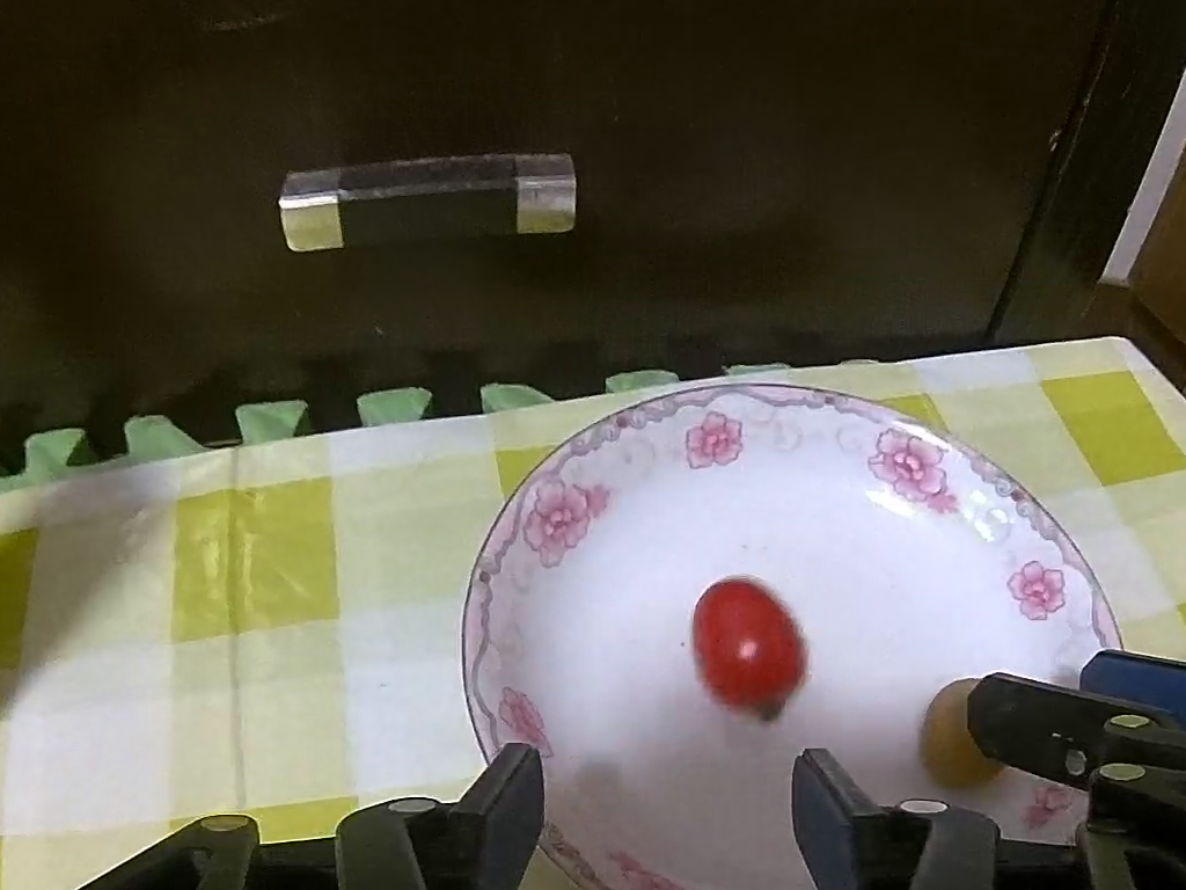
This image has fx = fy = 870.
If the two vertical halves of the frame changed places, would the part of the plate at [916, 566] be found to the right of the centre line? no
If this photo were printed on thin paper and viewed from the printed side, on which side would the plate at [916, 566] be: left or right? right
